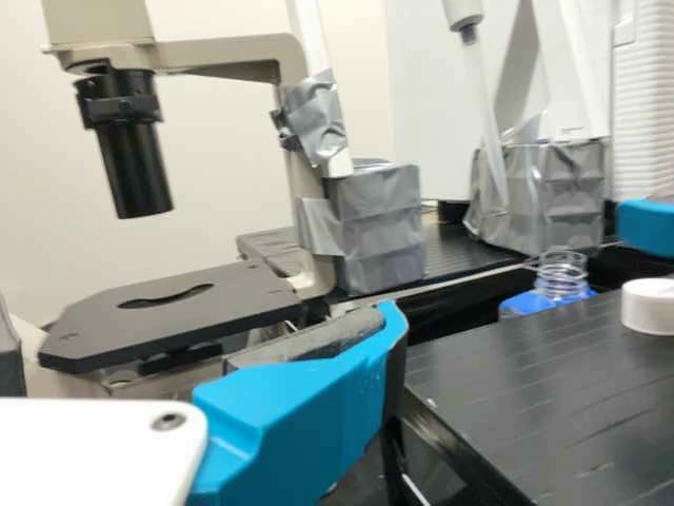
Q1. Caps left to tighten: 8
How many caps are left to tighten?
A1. There are 8 caps left to tighten.

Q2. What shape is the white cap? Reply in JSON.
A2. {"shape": "round"}

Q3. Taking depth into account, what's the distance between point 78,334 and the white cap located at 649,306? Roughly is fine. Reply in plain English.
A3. Roughly 39 cm in a straight line.

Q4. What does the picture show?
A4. A blue and white gripper is near a microscope-like instrument, with an open clear bottle, a white cap and holders wrapped in grey tape nearby.

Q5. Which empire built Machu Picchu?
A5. The Inca Empire built Machu Picchu.

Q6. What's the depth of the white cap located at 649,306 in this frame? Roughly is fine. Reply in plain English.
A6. Maybe 28 cm.

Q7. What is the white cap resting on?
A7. The white cap is on the black surface at the right.

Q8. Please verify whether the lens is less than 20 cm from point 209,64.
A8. no

